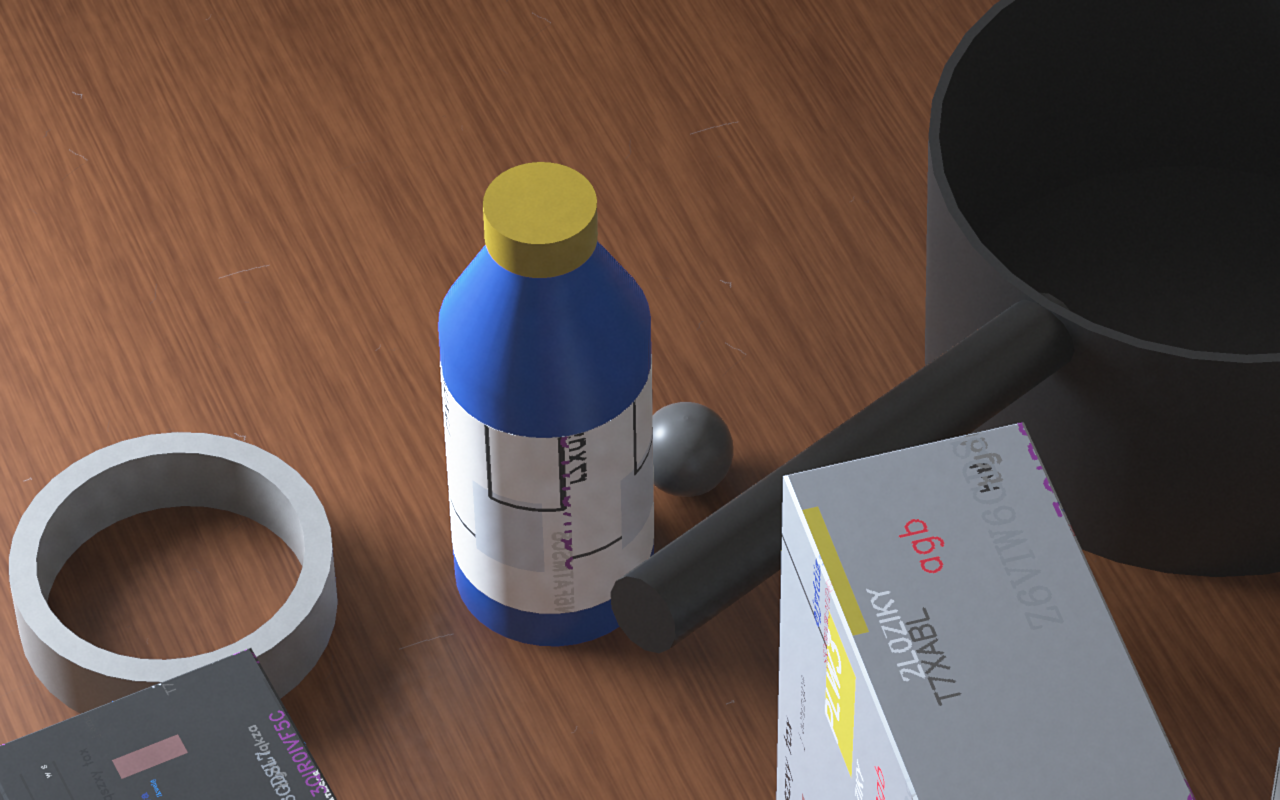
Tell me the distance from the viewpoint to the ball at 690,449. -> 1.27 metres
What's the depth to the point at 833,201? -> 1.37 metres
Could you estimate how far the bottle at 546,414 is from the camera? -> 1.18 metres
Check whether the distance from the camera to the point at 145,265 is below 1 metre. Write 1 for yes and 0 for no. -> 0
If I'm looking through this camera, how far away is the point at 408,214? -> 1.36 metres
